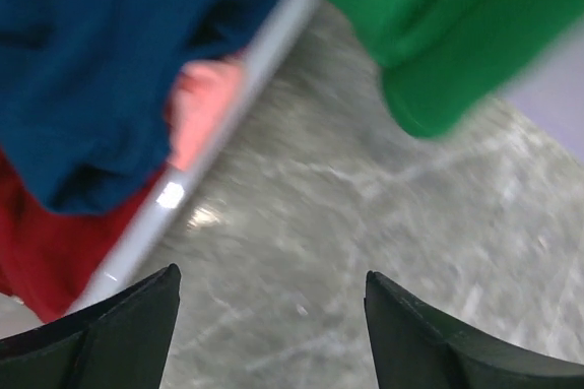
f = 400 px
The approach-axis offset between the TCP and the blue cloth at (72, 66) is 0.099 m.
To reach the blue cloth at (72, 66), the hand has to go left.
